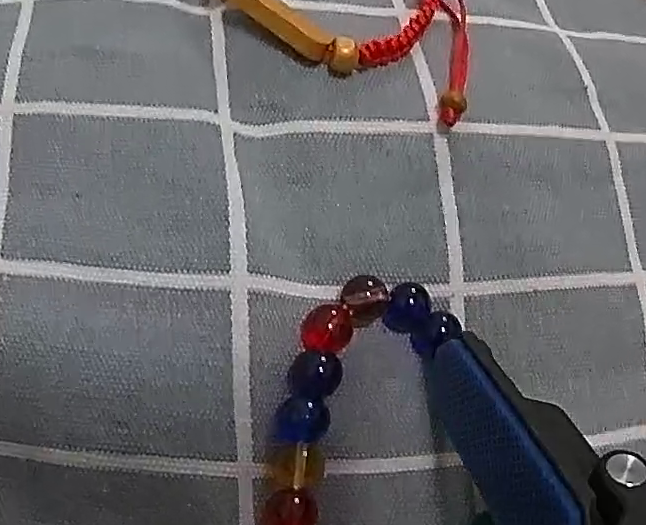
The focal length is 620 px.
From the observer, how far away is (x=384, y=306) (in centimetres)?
12.2

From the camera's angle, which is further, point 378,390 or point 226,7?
point 226,7

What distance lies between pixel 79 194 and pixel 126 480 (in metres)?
0.058

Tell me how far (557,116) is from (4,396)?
0.463ft

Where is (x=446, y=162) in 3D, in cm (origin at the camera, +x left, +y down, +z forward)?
(-2.8, -2.2, 13.6)

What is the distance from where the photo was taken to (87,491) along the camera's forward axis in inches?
3.91

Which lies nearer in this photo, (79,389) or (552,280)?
(79,389)

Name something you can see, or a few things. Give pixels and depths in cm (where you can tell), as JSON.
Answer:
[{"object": "multicoloured bead bracelet", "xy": [297, 464]}, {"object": "grey checked bedspread", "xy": [92, 144], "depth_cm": 12.1}]

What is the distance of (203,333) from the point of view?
113 millimetres

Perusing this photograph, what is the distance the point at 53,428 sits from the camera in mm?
101

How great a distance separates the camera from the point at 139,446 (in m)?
0.104

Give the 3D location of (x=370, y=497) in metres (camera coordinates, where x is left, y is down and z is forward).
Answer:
(-0.011, 0.044, 0.111)

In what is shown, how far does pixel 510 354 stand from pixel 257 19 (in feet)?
0.309

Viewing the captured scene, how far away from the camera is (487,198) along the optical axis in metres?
0.135

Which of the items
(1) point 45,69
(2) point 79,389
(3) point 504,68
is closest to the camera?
(2) point 79,389

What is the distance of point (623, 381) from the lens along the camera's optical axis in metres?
0.127

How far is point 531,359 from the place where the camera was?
125 millimetres

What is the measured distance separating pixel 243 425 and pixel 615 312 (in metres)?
0.087
